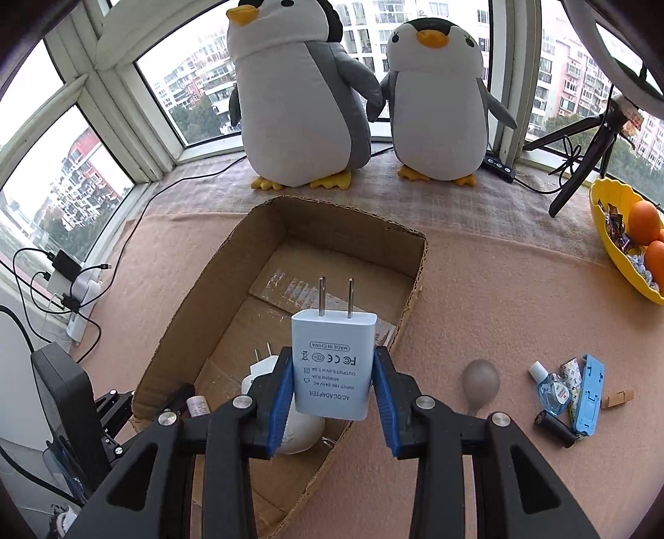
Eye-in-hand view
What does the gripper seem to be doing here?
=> Putting chargers in, or taking them from, a cardboard box.
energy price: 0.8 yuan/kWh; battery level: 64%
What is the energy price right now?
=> The energy price is 0.8 yuan per kWh.
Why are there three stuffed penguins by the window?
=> There are only two penguins.
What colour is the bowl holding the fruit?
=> Yellow.
Estimate the camera's range to the spoon seen at x=479, y=383.
=> around 179mm
Give the depth of point x=372, y=199 relative to the camera.
=> around 302mm
